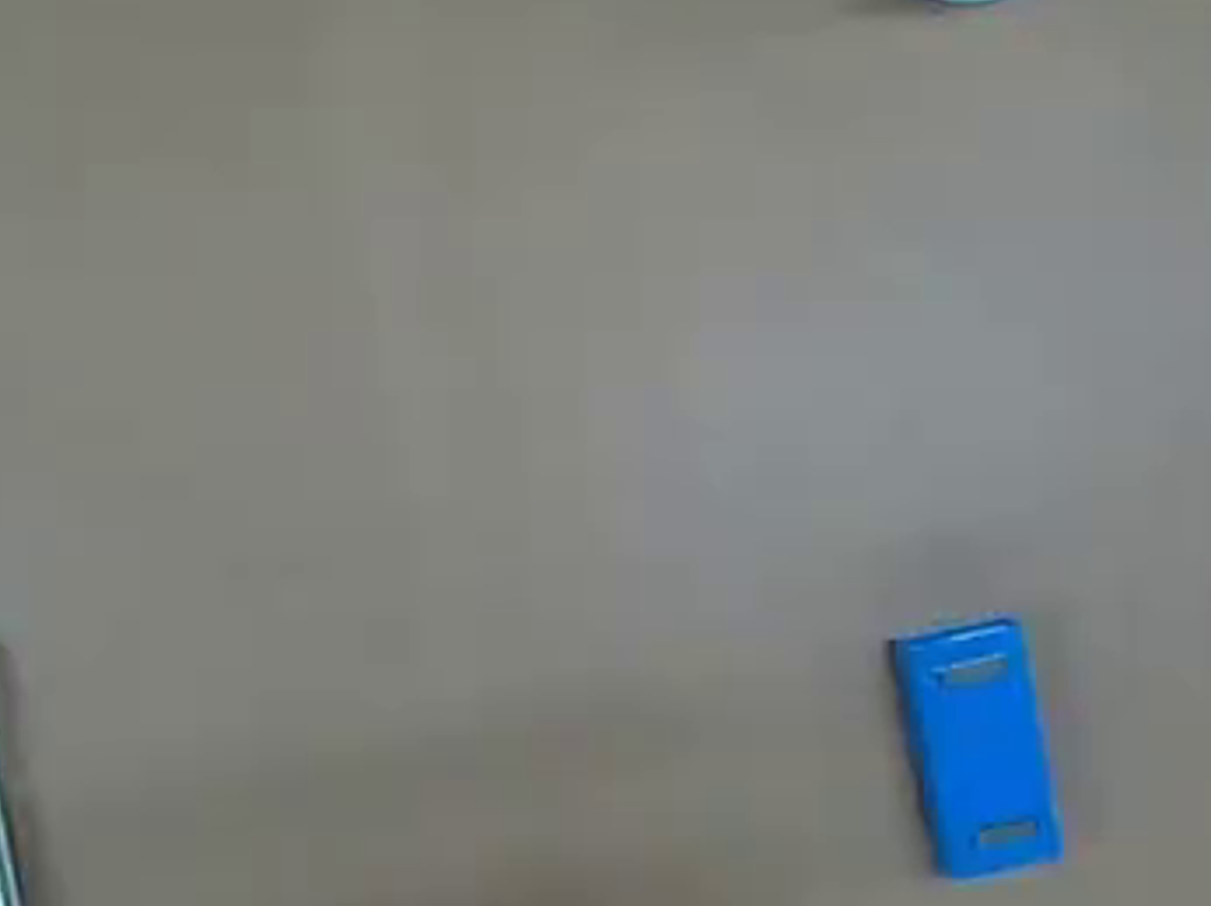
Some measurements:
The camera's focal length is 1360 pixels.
- real length of the eraser at 978,750 (centimetres): 11.4
- the eraser at 978,750 grip opening (centimetres): 5.7
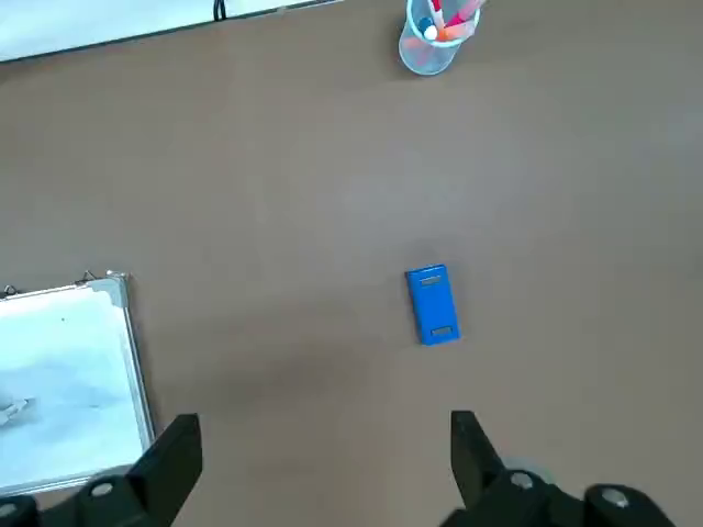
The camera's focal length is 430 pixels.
- real length of the blue eraser at 433,304 (centimetres): 11.1
- the blue eraser at 433,304 grip opening (centimetres): 5.8
